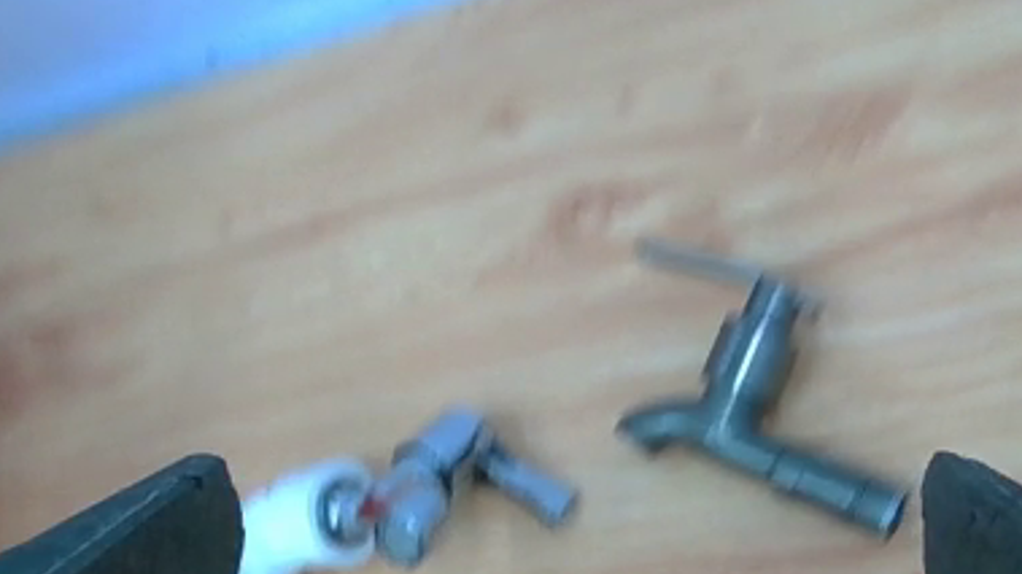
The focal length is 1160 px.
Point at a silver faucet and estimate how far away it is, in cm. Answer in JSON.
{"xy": [713, 419], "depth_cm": 41.6}
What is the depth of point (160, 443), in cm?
52.1
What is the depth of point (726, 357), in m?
0.419
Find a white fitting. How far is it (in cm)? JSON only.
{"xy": [284, 537], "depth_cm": 43.4}
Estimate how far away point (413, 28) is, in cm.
58.8
